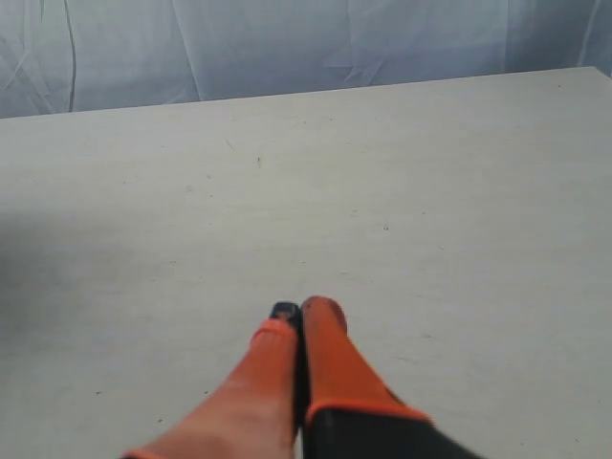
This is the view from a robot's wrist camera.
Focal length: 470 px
Operator: I want to know how far the surface at column 203, row 289 is from the camera. In meters, please.
Robot: around 0.370 metres
Operator: Which has the larger distance to the camera, the surface at column 48, row 229 or the surface at column 236, row 324?
Robot: the surface at column 48, row 229
Operator: Distance between the surface at column 203, row 289 and the surface at column 48, row 229 please
In meters, please.
Robot: around 0.191 metres
Operator: Guess how far the surface at column 496, row 165 is from the lens. In meters, please.
Robot: around 0.465 metres
Operator: The surface at column 227, row 434 is how far from the camera? In meters, please.
Robot: around 0.063 metres
